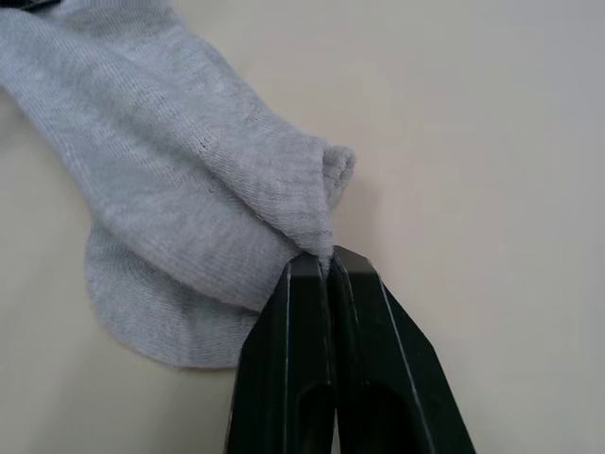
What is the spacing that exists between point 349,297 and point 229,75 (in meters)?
0.111

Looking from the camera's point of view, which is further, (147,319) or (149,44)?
(149,44)

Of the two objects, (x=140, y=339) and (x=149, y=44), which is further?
(x=149, y=44)

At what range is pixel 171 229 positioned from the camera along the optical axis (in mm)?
95

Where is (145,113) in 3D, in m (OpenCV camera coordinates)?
(-0.052, -0.036, 0.119)

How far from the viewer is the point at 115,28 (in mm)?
161

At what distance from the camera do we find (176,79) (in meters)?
0.144

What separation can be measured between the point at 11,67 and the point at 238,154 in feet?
0.399

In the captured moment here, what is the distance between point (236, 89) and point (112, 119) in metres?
0.045

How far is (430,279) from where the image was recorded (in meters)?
0.108

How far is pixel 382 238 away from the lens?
0.111 metres

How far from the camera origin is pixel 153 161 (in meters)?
0.114

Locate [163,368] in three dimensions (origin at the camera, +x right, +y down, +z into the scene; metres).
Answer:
(-0.036, 0.036, 0.093)

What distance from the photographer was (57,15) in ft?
0.557

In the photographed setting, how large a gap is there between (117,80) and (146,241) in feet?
0.230

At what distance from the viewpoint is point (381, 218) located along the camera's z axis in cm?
11.5

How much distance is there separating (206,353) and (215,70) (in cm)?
10.7

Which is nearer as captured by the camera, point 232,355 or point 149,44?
point 232,355

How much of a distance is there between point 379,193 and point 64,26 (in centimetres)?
16.2

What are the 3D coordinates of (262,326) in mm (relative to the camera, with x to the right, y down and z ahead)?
(-8, 19, 68)

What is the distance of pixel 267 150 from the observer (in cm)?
10.6
